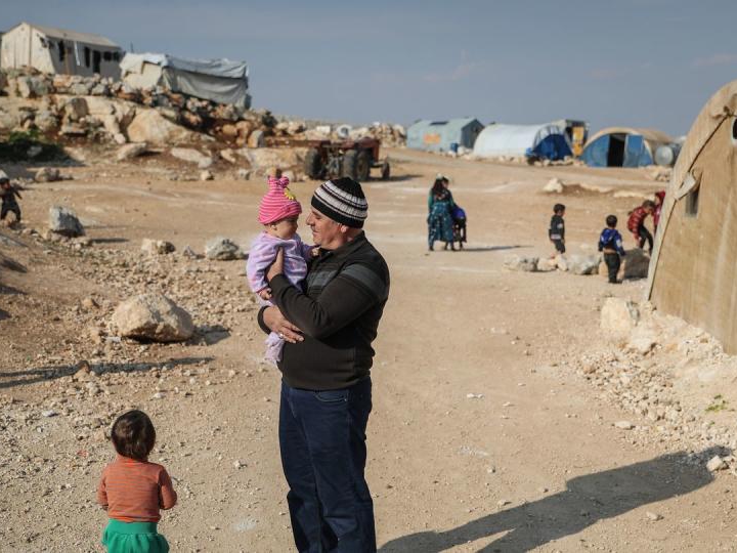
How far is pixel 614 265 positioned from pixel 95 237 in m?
8.92

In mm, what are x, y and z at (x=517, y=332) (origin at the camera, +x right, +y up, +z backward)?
(1714, -642, -9204)

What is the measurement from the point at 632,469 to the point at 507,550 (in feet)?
5.35

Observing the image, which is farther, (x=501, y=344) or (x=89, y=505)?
(x=501, y=344)

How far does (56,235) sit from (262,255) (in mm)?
10861

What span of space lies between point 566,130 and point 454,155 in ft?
19.9

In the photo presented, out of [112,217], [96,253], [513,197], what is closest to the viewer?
[96,253]

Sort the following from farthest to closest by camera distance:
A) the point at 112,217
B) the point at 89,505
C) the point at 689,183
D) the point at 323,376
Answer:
the point at 112,217 > the point at 689,183 > the point at 89,505 > the point at 323,376

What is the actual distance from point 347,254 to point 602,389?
4775 millimetres

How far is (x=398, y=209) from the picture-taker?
2081 centimetres

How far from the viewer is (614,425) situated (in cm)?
650

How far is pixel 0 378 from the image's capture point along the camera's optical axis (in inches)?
259

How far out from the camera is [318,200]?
130 inches

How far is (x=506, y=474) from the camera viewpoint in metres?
5.53

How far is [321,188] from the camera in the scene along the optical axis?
3317mm

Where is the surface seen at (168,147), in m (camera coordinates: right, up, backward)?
(-7.05, 4.52, -27.92)

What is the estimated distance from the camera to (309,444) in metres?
3.40

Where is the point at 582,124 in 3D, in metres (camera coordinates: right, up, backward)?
(11.73, 8.32, -43.81)

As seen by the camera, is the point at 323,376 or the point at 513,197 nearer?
the point at 323,376

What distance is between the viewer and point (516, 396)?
7.25 m

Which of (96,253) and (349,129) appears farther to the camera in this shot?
(349,129)

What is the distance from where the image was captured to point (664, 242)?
8621 mm

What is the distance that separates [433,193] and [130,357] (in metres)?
7.83
